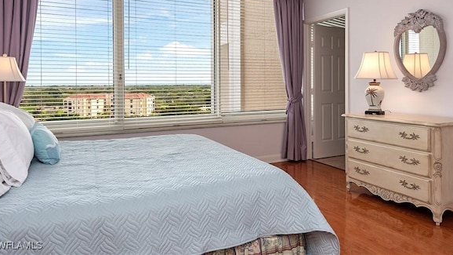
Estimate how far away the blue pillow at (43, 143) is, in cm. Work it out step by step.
Endpoints: (40, 122), (48, 164)
Physical span ≈ 26.0 cm
Apparent span = √((48 − 40)² + (164 − 122)²) = 43 px
Focal length ≈ 350 px
Distance = focal length × physical span / apparent span = 350 × 26.0 / 43 = 211.6 cm
